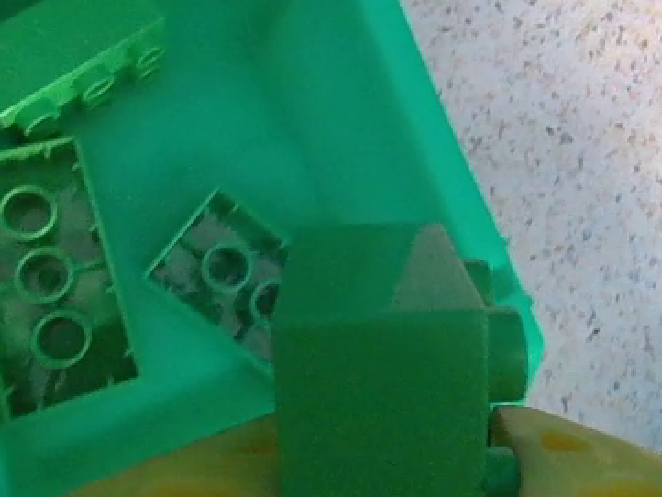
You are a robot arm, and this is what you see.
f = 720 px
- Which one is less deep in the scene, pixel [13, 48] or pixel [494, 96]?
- Pixel [13, 48]
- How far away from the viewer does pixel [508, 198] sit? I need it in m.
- 0.243 metres
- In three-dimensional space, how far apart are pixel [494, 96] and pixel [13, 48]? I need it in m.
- 0.151 metres
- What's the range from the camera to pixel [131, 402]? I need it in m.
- 0.202 metres
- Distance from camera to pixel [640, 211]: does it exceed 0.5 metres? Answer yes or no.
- No
